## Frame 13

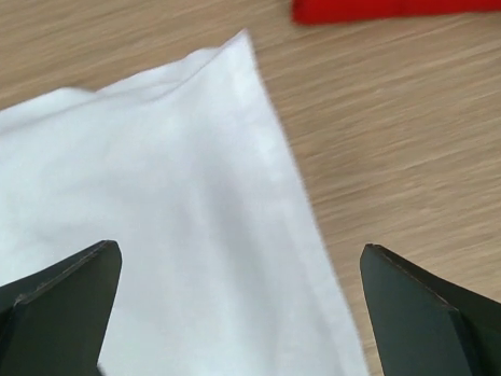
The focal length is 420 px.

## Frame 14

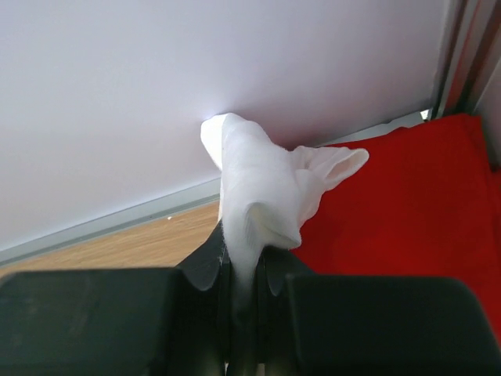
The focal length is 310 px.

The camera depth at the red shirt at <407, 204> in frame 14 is 28.8cm.
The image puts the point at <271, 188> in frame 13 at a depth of 34.5cm.
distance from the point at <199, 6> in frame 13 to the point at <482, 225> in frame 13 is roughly 30.1cm
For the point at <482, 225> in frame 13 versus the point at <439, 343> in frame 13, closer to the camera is the point at <439, 343> in frame 13.
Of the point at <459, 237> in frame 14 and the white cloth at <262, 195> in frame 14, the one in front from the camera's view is the white cloth at <262, 195> in frame 14.
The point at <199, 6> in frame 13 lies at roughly 37.9cm from the camera.
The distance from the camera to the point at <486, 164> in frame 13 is 33.6cm.
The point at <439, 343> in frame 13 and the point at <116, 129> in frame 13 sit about 32.6cm from each other.
